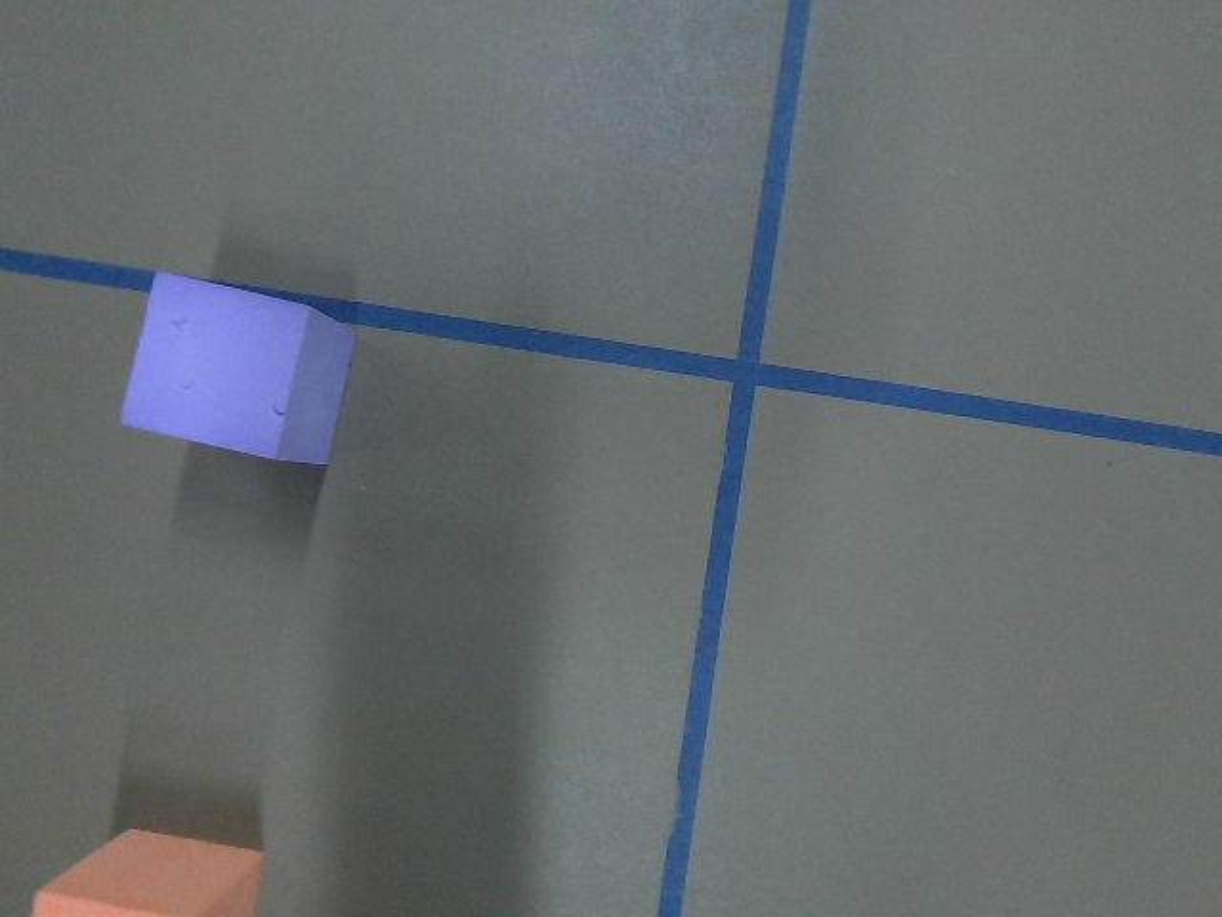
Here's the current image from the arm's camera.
How much is the width of the purple block? Give it in centimeters. No need to be exact. Tell me briefly.
Edge to edge, the purple block spans 8 cm.
